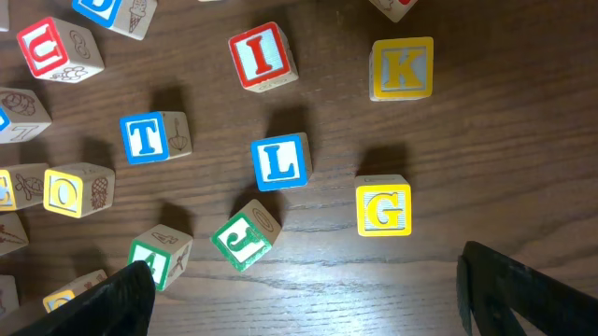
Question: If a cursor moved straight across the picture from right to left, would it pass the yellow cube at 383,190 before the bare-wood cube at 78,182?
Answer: Yes

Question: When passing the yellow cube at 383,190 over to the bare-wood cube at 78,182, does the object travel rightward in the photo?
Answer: No

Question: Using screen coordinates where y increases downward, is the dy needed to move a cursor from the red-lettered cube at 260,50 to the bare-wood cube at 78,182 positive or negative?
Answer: Positive

